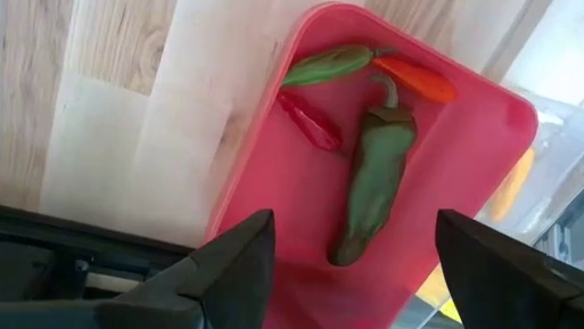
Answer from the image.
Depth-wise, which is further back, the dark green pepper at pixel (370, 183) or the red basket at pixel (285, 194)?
red basket
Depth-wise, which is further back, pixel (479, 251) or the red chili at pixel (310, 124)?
red chili at pixel (310, 124)
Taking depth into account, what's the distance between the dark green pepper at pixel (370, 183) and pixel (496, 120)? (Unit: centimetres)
7.7
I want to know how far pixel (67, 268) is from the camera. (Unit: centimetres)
23.4
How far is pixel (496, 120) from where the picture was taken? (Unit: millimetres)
189
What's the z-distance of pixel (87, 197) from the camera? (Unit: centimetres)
23.9
